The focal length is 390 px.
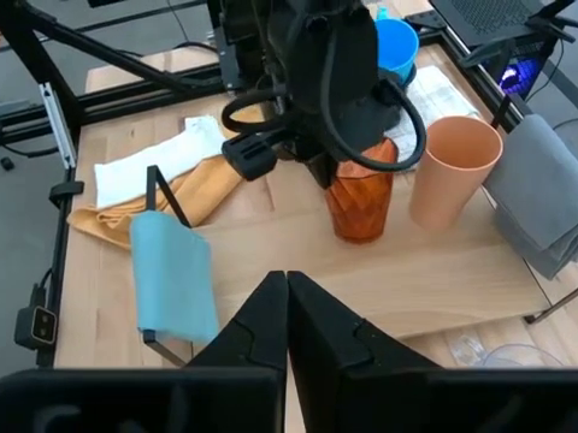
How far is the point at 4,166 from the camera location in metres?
1.88

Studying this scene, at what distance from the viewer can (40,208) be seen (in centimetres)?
172.5

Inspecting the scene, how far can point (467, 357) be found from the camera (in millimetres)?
467

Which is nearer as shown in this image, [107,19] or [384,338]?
[384,338]

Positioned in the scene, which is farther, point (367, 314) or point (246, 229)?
point (246, 229)

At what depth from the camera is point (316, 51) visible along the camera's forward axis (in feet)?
0.79

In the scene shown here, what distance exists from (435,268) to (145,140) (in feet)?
1.76

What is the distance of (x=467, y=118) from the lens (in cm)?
44.1

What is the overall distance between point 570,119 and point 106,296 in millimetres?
2073

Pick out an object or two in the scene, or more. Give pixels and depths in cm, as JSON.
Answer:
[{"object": "shelf", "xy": [437, 271], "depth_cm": 48.7}, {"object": "orange cup", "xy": [453, 168], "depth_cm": 40.7}, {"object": "amber cup", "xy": [360, 197], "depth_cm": 42.4}]

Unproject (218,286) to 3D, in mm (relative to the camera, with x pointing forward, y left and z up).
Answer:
(491, 91, -90)

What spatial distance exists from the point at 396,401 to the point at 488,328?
50.4 centimetres

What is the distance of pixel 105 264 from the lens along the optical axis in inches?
22.18

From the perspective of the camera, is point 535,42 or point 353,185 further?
point 535,42

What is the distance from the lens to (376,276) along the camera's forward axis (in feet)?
1.60

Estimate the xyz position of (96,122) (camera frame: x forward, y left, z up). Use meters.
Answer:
(0.743, 0.383, 0.189)

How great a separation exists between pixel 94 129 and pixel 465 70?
0.70 m

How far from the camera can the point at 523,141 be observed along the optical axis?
0.42 metres
